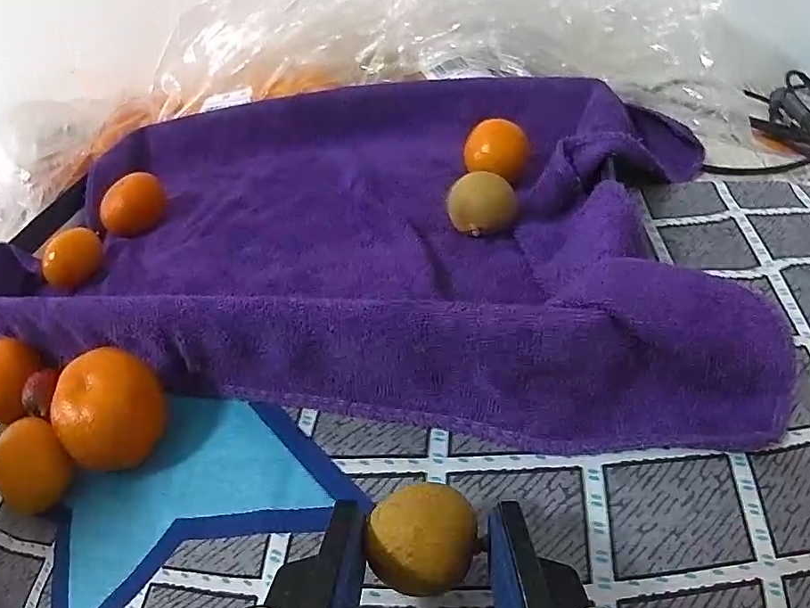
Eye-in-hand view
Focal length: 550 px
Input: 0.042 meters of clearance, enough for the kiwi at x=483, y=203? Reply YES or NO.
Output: YES
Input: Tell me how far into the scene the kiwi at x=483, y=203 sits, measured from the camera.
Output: The kiwi at x=483, y=203 lies at roughly 0.202 meters from the camera.
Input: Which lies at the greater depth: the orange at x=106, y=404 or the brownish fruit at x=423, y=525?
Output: Of the orange at x=106, y=404 and the brownish fruit at x=423, y=525, the one farther from the camera is the orange.
